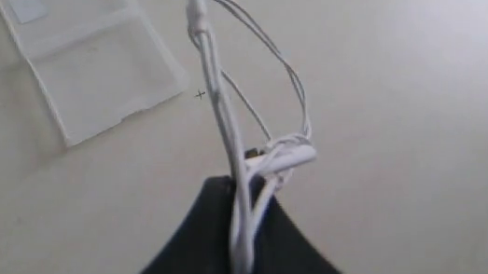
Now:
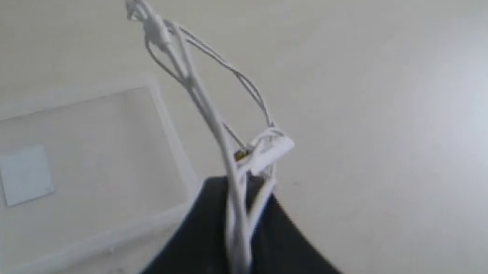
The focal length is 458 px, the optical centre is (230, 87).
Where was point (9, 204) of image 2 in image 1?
[22, 22]
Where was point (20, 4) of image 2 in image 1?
out of view
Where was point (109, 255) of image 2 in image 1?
[86, 43]
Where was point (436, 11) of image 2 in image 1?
out of view
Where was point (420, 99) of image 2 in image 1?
out of view
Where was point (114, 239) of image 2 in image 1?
[88, 34]
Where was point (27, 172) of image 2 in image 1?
[29, 6]
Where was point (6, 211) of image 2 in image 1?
[21, 26]
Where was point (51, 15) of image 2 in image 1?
out of view
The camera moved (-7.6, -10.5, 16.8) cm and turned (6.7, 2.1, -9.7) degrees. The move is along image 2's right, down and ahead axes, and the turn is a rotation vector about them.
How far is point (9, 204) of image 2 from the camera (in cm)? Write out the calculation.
Match in image 1: (22, 22)
Lens distortion: small
With the camera's turn undone = (22, 22) rotated by (-6.7, -2.1, 9.7) degrees = (14, 40)
Shift in y = 40 - 204 = -164 px
Pixels from centre = 40 - 87 = -47 px
Depth = (focal length * move down - pixels from centre * move ahead) / shift = (458 * (-10.5) - (-47) * 16.8) / (-164) = (-4809 - (-789.6)) / (-164) = -4019.4 / (-164) = 24.5 cm
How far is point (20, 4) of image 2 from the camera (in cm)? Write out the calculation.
Match in image 1: out of view, so can't triangulate
Depth ≈ 32.1 cm
